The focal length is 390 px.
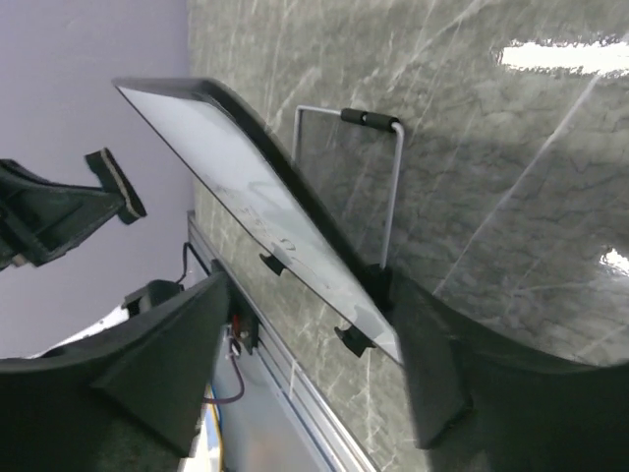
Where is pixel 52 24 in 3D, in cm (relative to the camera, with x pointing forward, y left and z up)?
(61.2, 43.2, 33.6)

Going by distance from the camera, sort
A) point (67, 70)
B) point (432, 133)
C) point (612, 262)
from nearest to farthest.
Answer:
point (612, 262)
point (432, 133)
point (67, 70)

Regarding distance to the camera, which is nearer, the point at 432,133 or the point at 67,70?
the point at 432,133

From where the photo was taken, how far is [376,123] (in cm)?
27.1

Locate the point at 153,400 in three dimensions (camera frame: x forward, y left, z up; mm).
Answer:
(85, 37, -37)

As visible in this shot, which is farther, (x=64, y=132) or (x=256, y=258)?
(x=64, y=132)

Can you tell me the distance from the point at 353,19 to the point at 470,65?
0.383 ft

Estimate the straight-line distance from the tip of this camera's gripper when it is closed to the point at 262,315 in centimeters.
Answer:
40.2

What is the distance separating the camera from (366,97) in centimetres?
28.1

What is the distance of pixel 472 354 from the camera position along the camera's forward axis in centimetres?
7.3

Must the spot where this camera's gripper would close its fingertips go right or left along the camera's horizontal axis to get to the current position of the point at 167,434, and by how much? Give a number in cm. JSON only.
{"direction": "left", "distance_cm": 3.2}

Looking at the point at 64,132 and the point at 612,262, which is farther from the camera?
the point at 64,132

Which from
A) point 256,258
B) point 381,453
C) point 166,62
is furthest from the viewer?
point 166,62

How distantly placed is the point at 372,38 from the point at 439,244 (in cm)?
14.9

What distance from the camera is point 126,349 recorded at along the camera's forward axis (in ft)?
0.25

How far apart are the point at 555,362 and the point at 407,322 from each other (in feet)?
0.18

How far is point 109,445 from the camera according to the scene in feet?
0.23

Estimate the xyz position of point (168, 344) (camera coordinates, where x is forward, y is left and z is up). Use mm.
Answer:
(93, 37, -27)

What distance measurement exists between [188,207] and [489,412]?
848 mm

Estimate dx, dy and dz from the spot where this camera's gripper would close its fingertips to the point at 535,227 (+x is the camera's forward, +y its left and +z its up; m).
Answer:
(0.036, -0.108, 0.022)

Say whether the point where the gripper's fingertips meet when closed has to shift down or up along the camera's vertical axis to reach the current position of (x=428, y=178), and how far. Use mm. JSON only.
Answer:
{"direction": "up", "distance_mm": 53}

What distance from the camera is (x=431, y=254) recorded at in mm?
245

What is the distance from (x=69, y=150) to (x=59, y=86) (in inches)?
4.33

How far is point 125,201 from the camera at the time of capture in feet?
1.18

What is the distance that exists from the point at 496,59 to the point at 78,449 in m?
0.22

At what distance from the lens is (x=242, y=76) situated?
18.91 inches

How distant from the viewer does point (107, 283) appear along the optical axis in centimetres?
81.3
